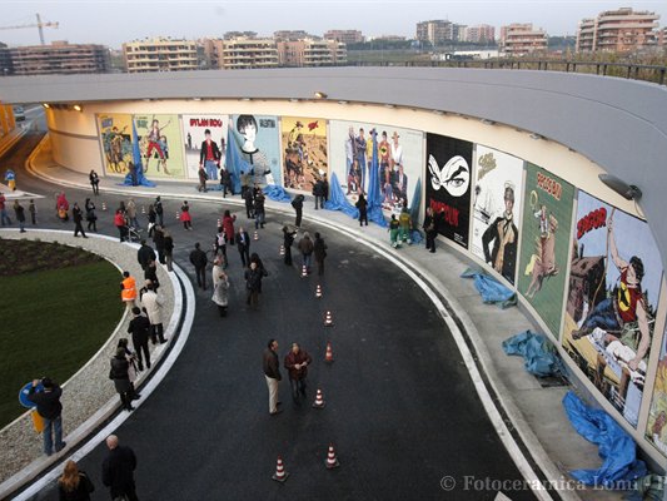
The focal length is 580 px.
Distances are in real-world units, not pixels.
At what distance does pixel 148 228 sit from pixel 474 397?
1709 centimetres

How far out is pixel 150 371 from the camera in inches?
505

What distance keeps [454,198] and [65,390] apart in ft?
42.8

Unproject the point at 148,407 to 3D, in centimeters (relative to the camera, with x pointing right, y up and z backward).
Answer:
(-368, -312, -1149)

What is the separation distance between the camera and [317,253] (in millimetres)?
17969

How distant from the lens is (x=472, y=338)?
13.8 meters

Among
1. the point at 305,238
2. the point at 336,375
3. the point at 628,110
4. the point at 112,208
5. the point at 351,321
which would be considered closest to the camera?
the point at 628,110

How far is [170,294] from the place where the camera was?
56.3ft

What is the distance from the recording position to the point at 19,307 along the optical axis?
1668 centimetres

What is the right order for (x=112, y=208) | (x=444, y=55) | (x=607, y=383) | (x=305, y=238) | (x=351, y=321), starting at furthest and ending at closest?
(x=112, y=208) → (x=444, y=55) → (x=305, y=238) → (x=351, y=321) → (x=607, y=383)

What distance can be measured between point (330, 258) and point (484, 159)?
6.19 meters

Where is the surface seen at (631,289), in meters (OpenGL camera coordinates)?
(5.03, -0.66, -9.75)

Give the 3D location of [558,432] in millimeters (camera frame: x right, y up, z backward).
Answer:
(3993, -3228, -10246)

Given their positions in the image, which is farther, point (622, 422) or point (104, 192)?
point (104, 192)

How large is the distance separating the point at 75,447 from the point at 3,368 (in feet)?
13.1

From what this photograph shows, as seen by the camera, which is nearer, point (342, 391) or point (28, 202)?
point (342, 391)

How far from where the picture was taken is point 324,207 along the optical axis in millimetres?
26844

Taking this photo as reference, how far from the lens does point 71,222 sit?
2606 cm

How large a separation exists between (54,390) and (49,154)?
133 feet

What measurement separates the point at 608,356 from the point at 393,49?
27.4 meters

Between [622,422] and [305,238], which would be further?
[305,238]

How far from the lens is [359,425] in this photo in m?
10.7

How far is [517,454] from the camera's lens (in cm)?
969
